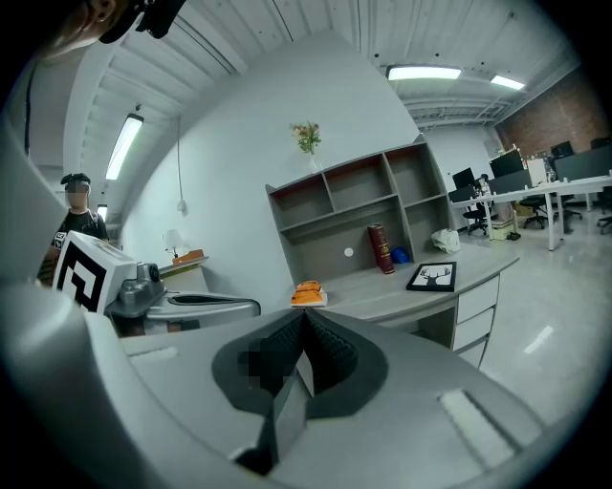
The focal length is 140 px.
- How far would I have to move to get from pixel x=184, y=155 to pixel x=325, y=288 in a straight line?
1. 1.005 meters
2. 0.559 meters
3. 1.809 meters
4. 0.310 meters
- 3.
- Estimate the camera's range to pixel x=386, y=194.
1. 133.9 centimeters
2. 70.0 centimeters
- 2.
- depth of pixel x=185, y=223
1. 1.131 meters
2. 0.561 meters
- 1.
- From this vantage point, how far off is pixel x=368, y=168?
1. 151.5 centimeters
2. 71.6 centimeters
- 2.
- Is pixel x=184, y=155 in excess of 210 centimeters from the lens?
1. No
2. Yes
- 1.
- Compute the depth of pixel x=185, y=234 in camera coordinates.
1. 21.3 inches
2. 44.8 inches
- 2.
